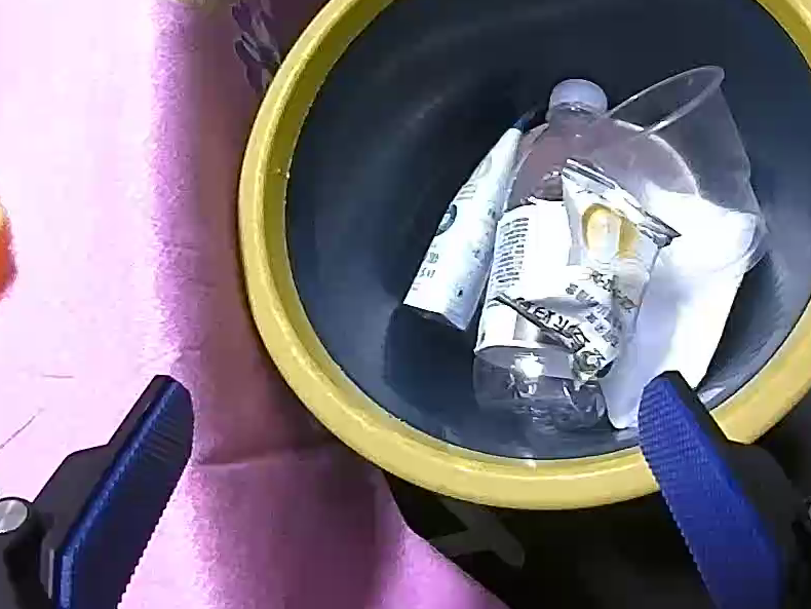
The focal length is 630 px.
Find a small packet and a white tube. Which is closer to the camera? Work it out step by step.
Small packet: at (610, 232), depth ~ 23.6 cm
White tube: at (466, 242), depth ~ 31.8 cm
Compare the depths: 23.6 < 31.8
Closer to the camera: small packet
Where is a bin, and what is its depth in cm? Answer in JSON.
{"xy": [312, 78], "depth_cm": 26.1}
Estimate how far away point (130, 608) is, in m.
0.153
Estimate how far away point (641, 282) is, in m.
0.230
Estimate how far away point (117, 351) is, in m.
0.185
